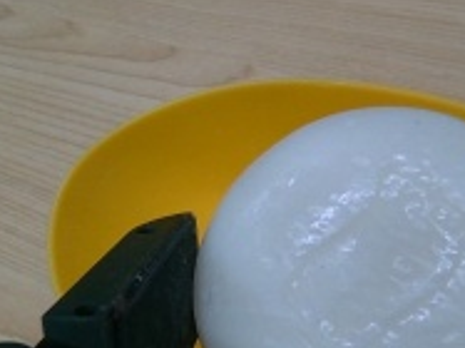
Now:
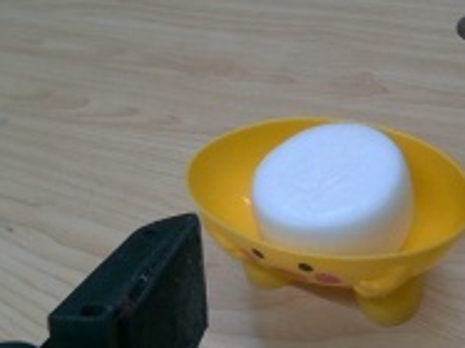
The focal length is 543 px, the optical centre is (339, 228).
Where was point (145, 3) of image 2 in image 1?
out of view
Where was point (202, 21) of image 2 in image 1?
out of view
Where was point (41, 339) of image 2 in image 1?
out of view
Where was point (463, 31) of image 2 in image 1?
out of view
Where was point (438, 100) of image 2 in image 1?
out of view
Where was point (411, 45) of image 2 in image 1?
out of view
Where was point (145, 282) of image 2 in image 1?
on the gripper
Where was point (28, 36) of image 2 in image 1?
out of view
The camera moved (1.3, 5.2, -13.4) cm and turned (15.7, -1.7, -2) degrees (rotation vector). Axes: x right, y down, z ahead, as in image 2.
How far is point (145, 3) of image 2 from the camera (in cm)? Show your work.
In image 1: out of view, so can't triangulate
Depth by eye ≈ 49.5 cm
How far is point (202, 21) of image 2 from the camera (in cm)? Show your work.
In image 1: out of view, so can't triangulate
Depth by eye ≈ 45.4 cm
